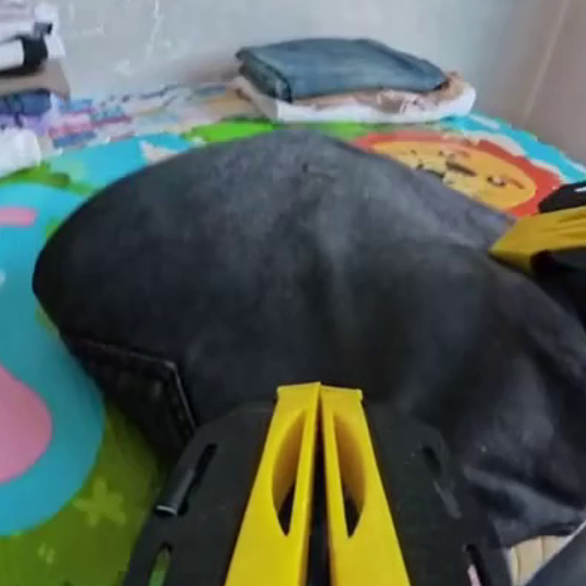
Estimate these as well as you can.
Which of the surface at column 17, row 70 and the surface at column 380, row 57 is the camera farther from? surface at column 380, row 57
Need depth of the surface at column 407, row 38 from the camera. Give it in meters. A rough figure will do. 1.16
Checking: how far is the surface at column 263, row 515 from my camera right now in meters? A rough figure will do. 0.07
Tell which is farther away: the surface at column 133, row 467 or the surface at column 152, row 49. surface at column 152, row 49
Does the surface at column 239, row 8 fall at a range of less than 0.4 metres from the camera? no
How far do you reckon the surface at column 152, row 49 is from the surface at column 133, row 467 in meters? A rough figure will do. 0.94
